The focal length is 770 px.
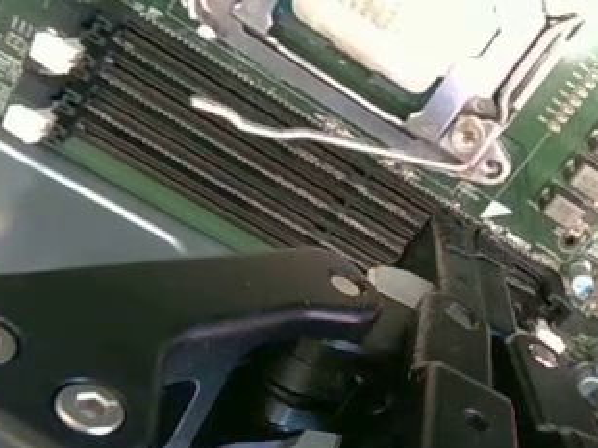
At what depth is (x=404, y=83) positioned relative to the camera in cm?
18.8

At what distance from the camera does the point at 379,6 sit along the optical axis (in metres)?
0.181

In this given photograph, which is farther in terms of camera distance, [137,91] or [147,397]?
[137,91]

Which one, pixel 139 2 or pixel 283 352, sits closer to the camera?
pixel 283 352

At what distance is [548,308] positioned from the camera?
0.205 meters

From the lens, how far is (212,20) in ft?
0.638

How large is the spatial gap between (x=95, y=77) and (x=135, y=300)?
125 millimetres

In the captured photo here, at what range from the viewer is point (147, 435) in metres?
0.072

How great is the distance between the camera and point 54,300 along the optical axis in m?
0.083

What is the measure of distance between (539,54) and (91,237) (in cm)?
12.5

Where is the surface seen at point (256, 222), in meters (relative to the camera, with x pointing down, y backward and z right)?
(0.000, -0.220, -0.011)

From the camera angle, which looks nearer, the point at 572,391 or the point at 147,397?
the point at 147,397

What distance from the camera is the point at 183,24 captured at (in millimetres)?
199

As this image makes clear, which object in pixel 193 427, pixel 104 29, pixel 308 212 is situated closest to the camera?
pixel 193 427

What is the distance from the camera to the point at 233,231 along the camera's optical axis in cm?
22.2

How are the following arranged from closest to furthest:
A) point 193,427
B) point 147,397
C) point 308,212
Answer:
point 147,397 < point 193,427 < point 308,212

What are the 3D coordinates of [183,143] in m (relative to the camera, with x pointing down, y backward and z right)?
(-0.021, -0.210, -0.030)

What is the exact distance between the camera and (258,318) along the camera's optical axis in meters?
0.096

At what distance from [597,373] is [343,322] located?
14.7 centimetres

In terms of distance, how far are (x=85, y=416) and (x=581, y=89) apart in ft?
0.519

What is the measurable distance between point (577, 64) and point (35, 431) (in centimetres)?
16.2

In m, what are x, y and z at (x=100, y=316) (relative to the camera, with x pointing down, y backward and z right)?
(0.010, -0.084, -0.021)

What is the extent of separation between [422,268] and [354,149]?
6.9 centimetres
